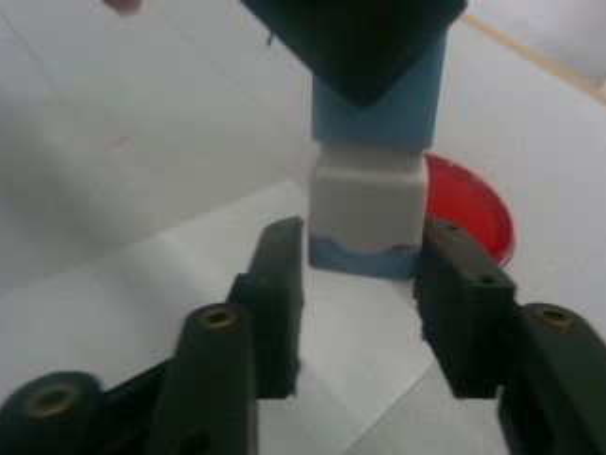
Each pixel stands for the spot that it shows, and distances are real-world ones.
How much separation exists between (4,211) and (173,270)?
0.068m

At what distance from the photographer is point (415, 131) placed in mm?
77

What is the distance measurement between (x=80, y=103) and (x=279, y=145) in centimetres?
10.0

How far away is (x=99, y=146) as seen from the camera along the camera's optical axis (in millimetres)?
191

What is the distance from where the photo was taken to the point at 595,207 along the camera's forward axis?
243 millimetres

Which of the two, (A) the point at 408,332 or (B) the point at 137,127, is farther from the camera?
(B) the point at 137,127

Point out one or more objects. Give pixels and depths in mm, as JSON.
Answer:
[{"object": "block", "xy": [368, 201], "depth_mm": 83}]

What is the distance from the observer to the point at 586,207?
24.1 cm

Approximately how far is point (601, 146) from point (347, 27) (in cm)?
31.9

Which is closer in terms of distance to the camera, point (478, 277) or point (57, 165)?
point (478, 277)

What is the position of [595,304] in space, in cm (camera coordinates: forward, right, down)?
(18.9, 14.0, 3.7)

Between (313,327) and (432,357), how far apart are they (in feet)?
0.153

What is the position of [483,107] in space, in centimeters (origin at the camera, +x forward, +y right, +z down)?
(29.9, 13.5, -9.0)

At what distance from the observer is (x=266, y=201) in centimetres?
18.8

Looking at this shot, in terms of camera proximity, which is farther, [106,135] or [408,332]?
[106,135]

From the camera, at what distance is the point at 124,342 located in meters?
0.134

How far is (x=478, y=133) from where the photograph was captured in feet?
0.887

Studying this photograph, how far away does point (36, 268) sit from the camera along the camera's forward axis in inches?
5.77
